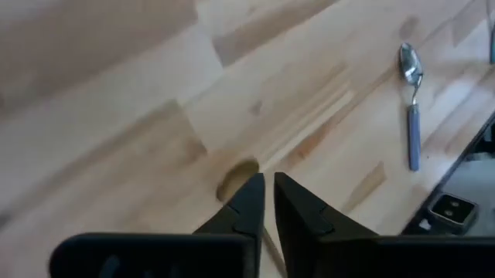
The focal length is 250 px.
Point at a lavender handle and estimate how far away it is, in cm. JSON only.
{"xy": [413, 113], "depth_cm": 31.8}
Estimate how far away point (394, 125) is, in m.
0.30
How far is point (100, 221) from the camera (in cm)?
14.6
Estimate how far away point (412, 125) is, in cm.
31.9
